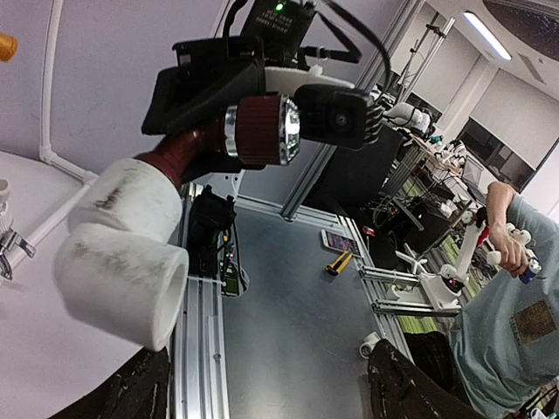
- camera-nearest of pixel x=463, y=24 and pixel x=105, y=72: pixel x=105, y=72
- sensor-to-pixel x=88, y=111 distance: 591mm
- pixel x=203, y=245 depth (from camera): 635mm
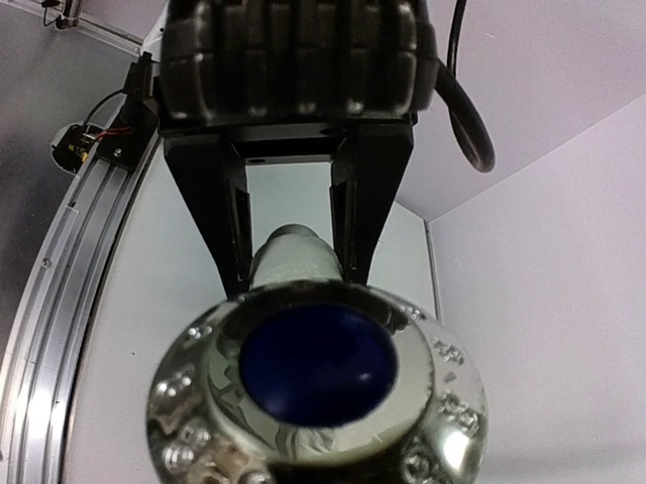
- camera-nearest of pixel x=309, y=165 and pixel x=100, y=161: pixel x=100, y=161
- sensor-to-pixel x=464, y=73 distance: 600mm
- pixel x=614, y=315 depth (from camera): 497mm
